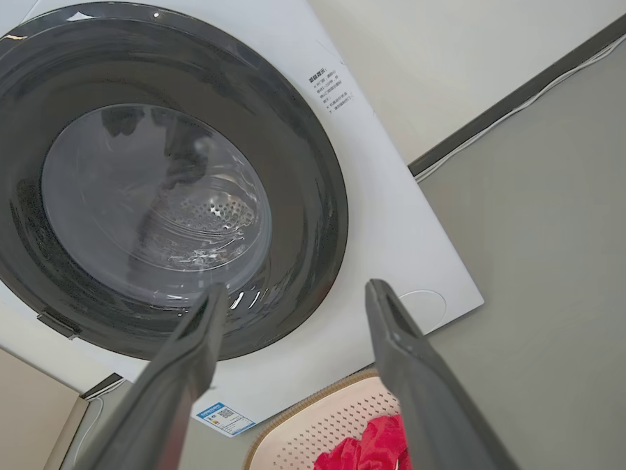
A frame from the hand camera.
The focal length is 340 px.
1. Depth to the spot at (108, 284), please. Tell me briefly.
Depth: 529 mm.
2. Depth to the spot at (230, 58), please. Tell me briefly.
Depth: 383 mm.
3. Depth to the spot at (585, 72), please. Tell me briefly.
Depth: 990 mm.
4. Depth to the spot at (205, 11), please. Tell me briefly.
Depth: 376 mm.
5. Depth to the spot at (20, 90), please. Tell me briefly.
Depth: 371 mm.
